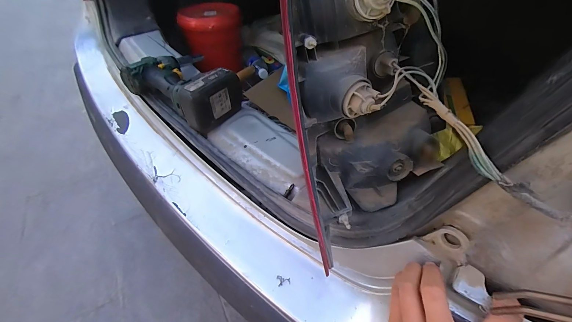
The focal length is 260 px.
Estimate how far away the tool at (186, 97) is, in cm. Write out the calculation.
Edge pixels: (143, 57), (235, 114)
Physical size across the line of sight ≈ 21.2 cm
Size in the image = √((235 - 143)² + (114 - 57)²) = 108 px
Distance from the camera = focal length · physical size / size in the image = 260 · 21.2 / 108 = 51.0 cm
